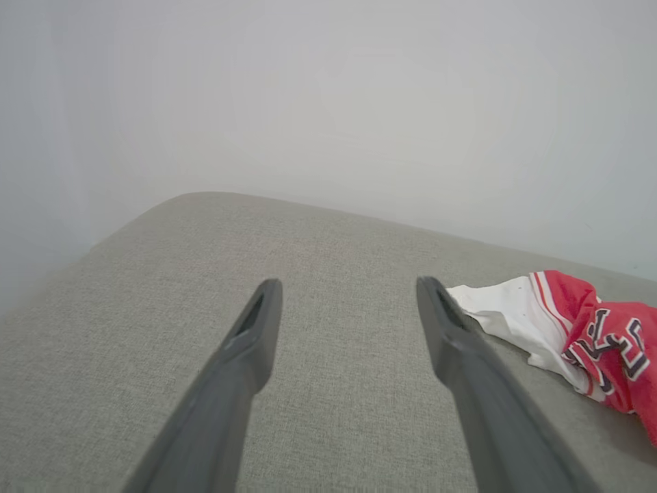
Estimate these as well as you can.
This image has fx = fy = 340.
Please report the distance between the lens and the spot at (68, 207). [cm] 76.5 cm.
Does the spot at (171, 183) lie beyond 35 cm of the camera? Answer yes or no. Yes.
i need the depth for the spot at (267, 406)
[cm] 23.5 cm.
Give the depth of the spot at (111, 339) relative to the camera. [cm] 27.3 cm.
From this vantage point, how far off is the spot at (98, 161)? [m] 0.727 m.
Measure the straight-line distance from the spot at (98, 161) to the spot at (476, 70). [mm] 759 mm.
